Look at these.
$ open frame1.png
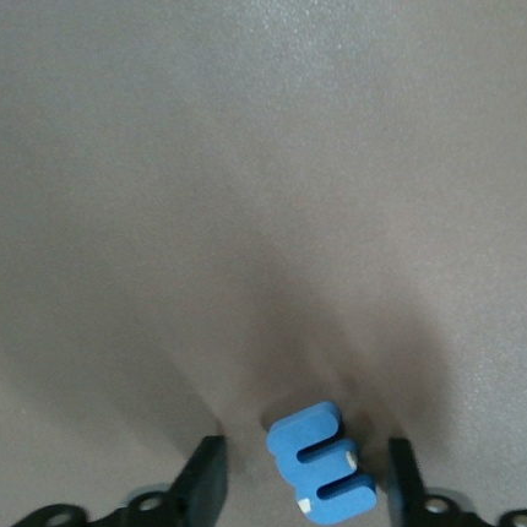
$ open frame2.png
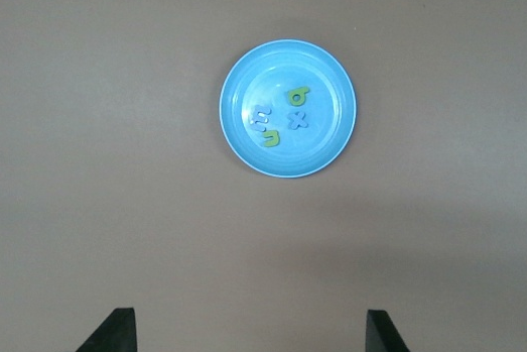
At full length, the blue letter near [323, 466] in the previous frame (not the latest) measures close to 4 cm.
